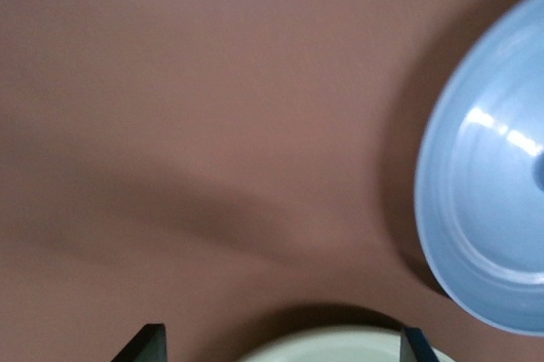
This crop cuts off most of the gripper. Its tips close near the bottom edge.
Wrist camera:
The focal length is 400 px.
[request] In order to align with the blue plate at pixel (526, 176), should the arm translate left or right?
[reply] right
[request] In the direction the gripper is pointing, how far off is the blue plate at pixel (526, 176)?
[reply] 5.9 centimetres
